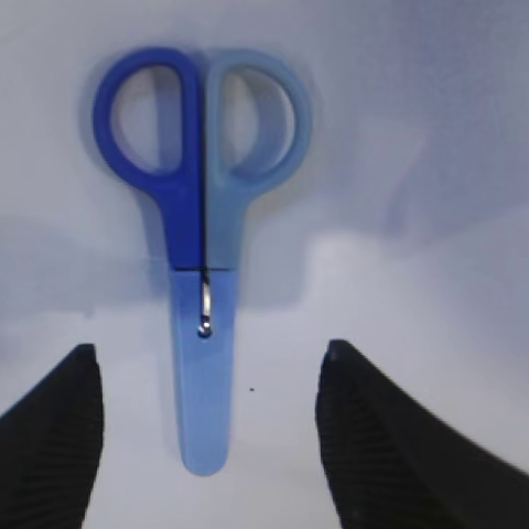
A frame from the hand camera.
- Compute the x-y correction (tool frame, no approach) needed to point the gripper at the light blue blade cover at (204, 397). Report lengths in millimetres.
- left by 1 millimetre; down by 33 millimetres
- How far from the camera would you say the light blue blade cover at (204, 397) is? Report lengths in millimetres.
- about 158 millimetres
